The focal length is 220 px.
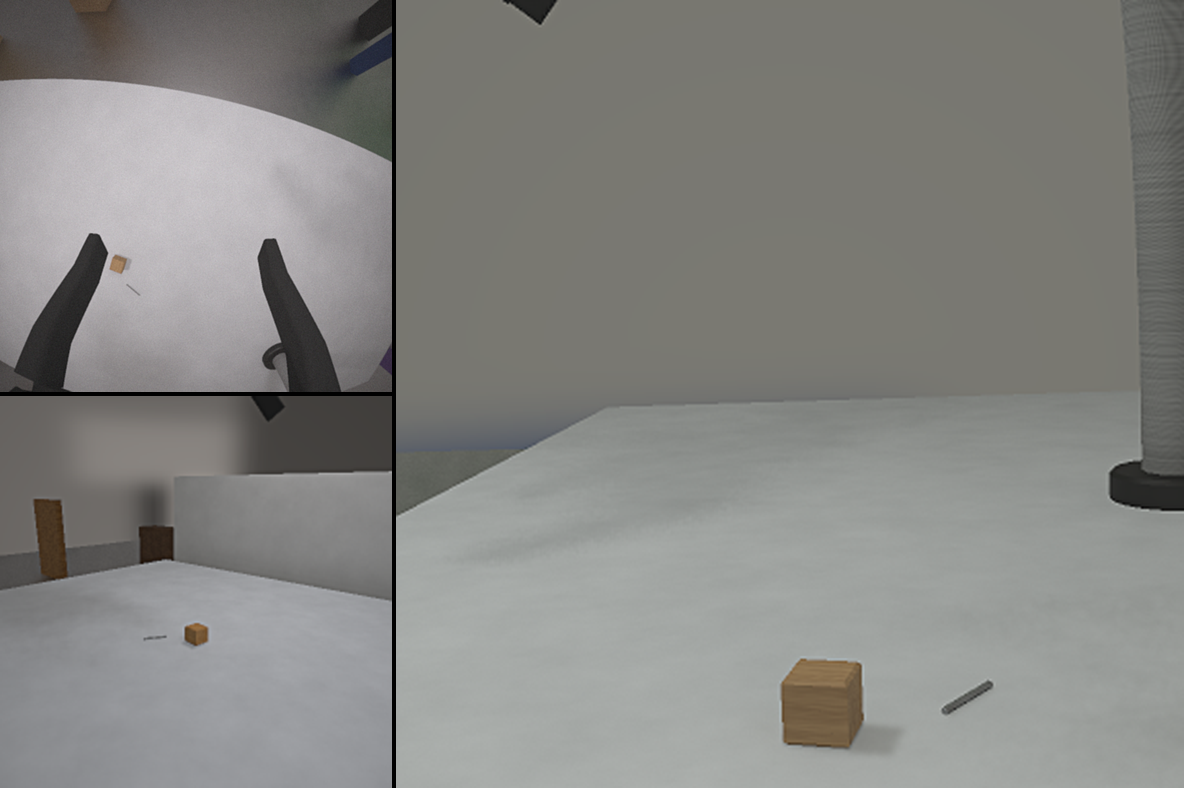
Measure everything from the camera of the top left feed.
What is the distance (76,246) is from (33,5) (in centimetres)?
179.7

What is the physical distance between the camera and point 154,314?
0.424 m

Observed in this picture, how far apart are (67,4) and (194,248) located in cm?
165.9

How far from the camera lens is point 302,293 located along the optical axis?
0.452 metres

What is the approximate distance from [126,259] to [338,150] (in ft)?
1.719

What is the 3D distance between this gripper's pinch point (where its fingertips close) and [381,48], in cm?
151.4

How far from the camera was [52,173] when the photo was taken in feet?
1.288

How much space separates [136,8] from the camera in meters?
0.946

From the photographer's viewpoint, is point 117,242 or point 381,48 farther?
point 381,48

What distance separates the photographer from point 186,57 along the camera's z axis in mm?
990

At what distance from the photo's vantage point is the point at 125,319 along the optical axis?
42.0cm

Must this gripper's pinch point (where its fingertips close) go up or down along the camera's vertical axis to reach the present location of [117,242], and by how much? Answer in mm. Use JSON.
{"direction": "down", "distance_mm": 62}

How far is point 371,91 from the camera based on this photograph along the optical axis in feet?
3.593

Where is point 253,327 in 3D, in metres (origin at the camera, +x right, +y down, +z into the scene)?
(0.134, 0.307, 0.446)

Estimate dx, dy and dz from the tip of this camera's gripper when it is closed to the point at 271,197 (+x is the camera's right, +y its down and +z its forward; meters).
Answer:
(0.160, -0.027, 0.313)

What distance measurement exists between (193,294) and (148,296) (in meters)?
0.093

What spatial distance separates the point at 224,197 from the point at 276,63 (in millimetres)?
1035

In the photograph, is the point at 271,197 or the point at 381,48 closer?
the point at 271,197

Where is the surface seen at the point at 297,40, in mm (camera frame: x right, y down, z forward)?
(616, -952, 1033)

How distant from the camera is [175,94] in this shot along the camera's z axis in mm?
406

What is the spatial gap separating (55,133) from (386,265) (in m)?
0.935

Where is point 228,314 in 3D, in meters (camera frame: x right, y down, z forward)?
(0.072, 0.260, 0.438)

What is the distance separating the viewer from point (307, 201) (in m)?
0.440
